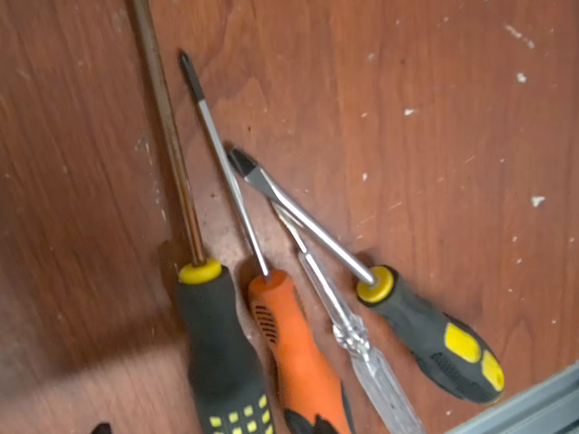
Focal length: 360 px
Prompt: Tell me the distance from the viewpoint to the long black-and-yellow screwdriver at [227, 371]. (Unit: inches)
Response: That's 4.5 inches.

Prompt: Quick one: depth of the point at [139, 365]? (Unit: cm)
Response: It's roughly 12.1 centimeters from the lens.

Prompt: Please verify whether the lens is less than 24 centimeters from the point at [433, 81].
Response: yep

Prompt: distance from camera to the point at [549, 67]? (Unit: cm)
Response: About 18.1 centimeters.

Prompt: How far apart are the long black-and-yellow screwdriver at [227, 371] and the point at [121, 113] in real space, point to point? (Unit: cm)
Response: The distance is about 8.2 centimeters.

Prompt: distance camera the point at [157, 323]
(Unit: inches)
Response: Looks like 4.8 inches.

